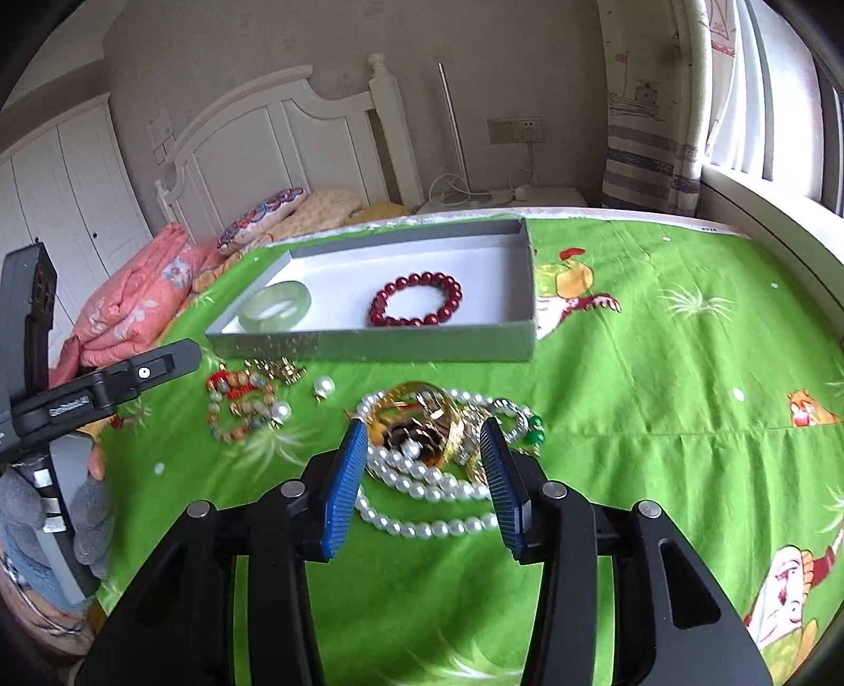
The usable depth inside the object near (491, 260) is 3 centimetres.
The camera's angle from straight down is 51 deg.
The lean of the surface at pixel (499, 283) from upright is 88 deg.
